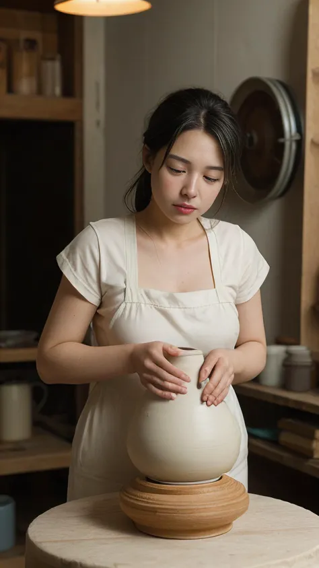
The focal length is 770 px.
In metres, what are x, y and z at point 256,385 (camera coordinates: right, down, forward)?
(0.31, 0.32, 2.45)

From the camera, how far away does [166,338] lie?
4.93 ft

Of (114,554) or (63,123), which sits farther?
(63,123)

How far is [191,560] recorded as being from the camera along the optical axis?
1.15 meters

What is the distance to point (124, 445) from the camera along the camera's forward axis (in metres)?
1.54

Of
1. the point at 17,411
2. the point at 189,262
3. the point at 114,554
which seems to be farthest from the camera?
the point at 17,411

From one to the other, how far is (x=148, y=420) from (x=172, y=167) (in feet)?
1.54

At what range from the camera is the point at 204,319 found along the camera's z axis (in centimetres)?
153

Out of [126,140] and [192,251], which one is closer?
[192,251]

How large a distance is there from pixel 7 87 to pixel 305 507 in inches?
87.0

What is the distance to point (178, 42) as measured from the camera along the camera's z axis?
3.21 m

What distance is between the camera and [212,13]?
116 inches

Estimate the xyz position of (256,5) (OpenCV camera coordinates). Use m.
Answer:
(0.34, -0.97, 2.68)

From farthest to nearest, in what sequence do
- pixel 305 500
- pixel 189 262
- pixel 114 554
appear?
pixel 305 500 → pixel 189 262 → pixel 114 554

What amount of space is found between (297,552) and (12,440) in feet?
7.46

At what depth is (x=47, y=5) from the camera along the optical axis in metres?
3.46

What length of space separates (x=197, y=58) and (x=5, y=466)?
5.93ft

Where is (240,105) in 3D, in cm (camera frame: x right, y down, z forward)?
(28, -62, 269)

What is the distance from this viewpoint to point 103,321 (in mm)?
1545

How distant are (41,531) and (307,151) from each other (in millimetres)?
1525

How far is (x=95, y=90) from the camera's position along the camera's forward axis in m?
3.59

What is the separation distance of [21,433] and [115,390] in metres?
1.86

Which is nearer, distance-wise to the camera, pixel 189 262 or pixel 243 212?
pixel 189 262
